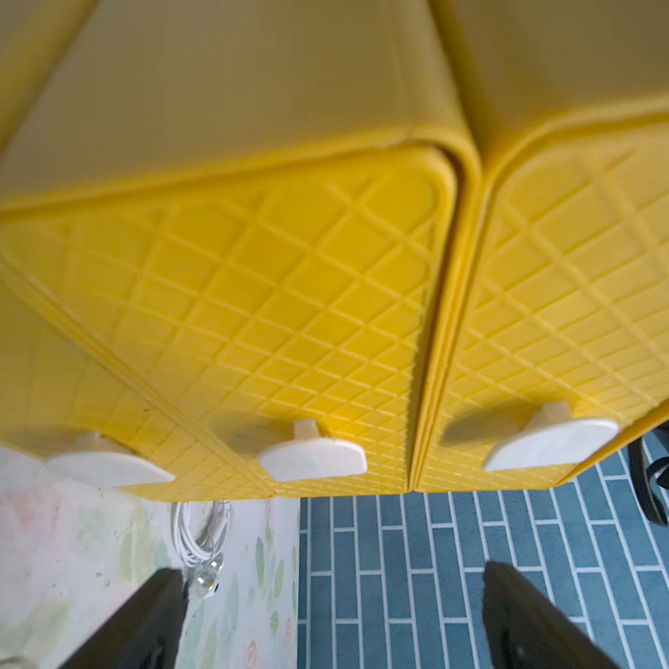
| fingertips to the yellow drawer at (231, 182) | 8.7 cm |
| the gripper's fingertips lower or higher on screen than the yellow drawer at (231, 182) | lower |
